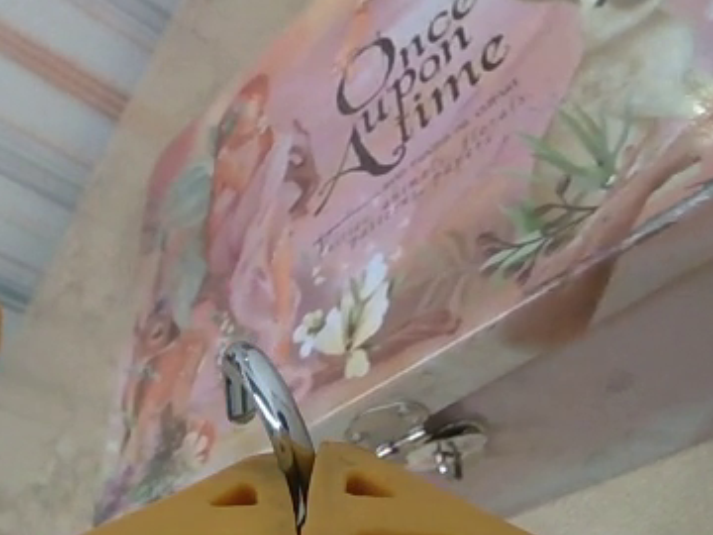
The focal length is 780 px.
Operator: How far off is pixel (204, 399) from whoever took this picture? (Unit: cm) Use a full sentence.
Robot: The depth at pixel (204, 399) is 23.1 centimetres.
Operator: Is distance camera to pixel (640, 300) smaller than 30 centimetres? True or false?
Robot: true
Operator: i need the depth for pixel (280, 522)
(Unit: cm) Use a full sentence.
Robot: The camera's distance to pixel (280, 522) comes out to 7.6 centimetres.
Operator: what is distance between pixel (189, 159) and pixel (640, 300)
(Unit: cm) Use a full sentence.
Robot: A straight line from pixel (189, 159) to pixel (640, 300) would be 21.2 centimetres long.
